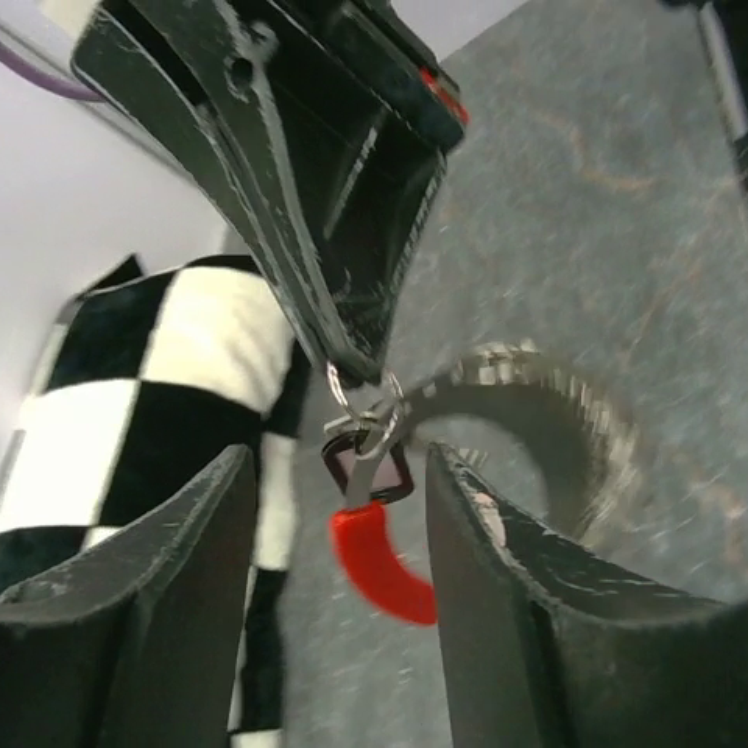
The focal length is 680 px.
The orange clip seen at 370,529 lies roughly 0.033 meters from the fingertips.
